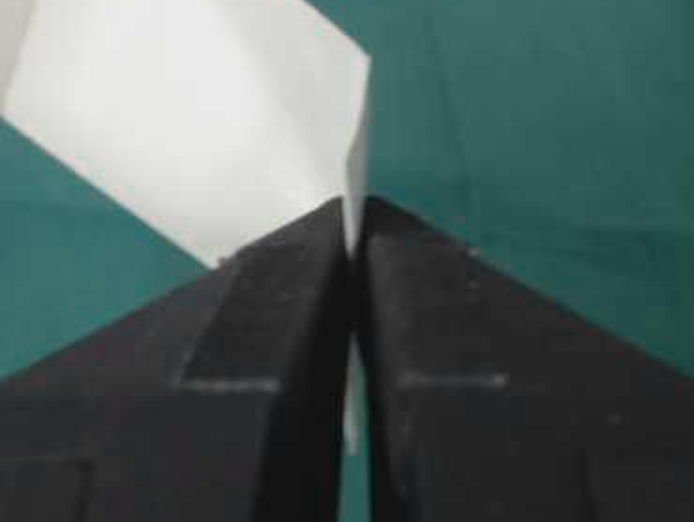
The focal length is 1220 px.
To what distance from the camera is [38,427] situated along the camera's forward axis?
3.12 inches

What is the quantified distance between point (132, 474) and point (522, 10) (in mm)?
389

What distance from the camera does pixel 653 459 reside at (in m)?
0.076

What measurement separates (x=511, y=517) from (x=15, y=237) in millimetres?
281

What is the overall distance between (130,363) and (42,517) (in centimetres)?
2.3

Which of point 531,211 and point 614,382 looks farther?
point 531,211

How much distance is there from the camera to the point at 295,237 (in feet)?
0.421

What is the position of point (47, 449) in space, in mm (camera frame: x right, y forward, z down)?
(-18, 76, 12)

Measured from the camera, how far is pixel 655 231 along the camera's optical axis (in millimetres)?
368

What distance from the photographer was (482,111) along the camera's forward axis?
1.291 ft

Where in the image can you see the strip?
(150,72)

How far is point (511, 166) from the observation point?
1.240ft

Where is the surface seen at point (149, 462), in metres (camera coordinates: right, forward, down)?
(-0.012, 0.072, 0.012)

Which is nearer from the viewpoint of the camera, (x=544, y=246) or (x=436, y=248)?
(x=436, y=248)

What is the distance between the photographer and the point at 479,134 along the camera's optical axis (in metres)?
0.385

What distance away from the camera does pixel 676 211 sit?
0.377 meters

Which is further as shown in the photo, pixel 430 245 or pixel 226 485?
pixel 430 245
